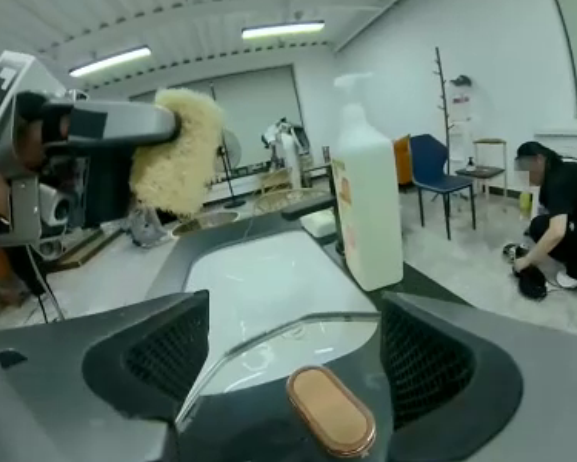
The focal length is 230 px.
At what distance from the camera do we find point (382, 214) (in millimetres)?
295

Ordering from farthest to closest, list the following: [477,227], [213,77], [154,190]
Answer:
[213,77], [477,227], [154,190]

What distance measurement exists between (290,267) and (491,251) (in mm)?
1717

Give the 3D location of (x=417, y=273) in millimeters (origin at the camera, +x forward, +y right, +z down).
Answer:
(350, 206, 74)

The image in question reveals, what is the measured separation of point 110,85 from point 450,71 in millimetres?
5893

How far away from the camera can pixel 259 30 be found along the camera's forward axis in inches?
91.22

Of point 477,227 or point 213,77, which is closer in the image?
point 477,227

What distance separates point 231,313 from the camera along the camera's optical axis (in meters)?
0.389

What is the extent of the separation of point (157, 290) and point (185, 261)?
137 mm

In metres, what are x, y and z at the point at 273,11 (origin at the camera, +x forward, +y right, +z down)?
(2.134, -0.211, -2.747)

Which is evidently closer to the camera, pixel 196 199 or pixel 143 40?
pixel 196 199

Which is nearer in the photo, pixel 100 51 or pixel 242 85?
pixel 100 51

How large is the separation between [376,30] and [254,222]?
157.01 inches

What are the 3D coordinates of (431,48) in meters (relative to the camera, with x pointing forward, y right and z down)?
(2.067, 1.843, -2.216)

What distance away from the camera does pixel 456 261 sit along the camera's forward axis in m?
1.451

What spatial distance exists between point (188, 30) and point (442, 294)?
403.2 centimetres

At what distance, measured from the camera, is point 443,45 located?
6.207 feet

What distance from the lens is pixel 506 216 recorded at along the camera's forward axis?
1.695m

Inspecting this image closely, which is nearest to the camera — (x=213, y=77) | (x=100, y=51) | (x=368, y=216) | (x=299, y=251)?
(x=368, y=216)

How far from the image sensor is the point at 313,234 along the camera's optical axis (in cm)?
57.6

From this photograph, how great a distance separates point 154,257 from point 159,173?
2963mm

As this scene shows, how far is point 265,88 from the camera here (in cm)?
407.7

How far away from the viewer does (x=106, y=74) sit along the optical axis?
295.9 centimetres
